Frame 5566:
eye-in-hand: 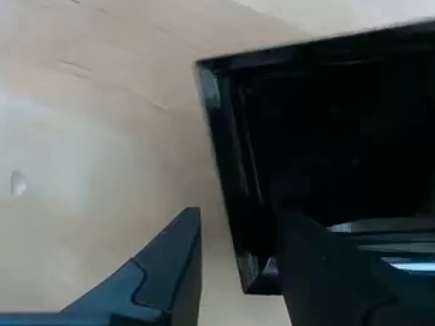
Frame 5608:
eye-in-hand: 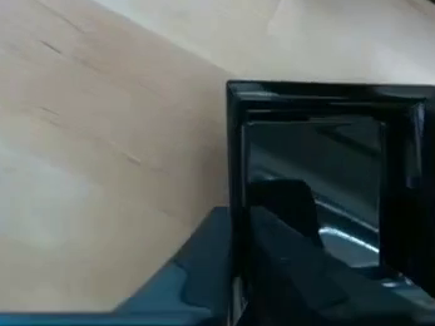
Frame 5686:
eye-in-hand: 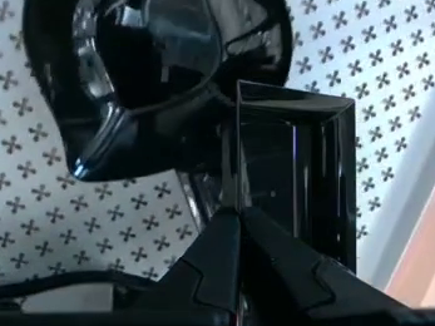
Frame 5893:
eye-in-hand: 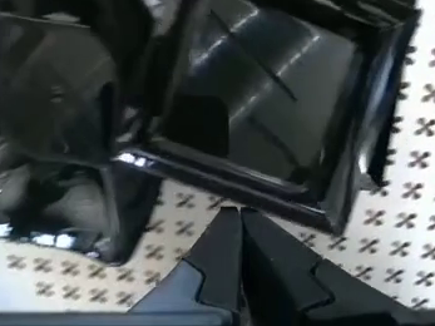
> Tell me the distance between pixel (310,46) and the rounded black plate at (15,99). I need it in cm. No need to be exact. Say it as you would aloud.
Eight centimetres
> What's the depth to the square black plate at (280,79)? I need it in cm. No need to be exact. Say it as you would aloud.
Eleven centimetres
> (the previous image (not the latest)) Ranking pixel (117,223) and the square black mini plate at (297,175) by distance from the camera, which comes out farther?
Pixel (117,223)
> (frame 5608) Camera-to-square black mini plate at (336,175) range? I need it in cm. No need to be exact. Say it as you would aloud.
Twelve centimetres
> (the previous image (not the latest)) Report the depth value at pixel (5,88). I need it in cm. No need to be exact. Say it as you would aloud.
Fifteen centimetres
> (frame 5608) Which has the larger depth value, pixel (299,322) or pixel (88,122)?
Pixel (88,122)
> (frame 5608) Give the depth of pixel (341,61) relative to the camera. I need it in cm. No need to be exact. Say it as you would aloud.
Twelve centimetres
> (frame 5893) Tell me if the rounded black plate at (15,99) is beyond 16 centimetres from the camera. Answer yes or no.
No
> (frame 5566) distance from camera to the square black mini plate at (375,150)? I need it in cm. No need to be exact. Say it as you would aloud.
Eleven centimetres
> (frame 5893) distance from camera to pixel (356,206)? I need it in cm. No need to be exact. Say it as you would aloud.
Fifteen centimetres
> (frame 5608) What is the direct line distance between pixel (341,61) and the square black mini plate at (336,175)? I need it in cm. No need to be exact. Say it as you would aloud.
Three centimetres
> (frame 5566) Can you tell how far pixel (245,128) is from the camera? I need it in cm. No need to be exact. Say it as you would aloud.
Eleven centimetres
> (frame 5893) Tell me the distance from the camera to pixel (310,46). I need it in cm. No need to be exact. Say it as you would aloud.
Eleven centimetres
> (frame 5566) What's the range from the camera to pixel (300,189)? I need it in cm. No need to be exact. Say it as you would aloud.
Eleven centimetres
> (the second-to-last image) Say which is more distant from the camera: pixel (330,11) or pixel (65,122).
Pixel (330,11)
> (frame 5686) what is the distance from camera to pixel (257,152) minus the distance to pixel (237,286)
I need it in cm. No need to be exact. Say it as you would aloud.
Seven centimetres
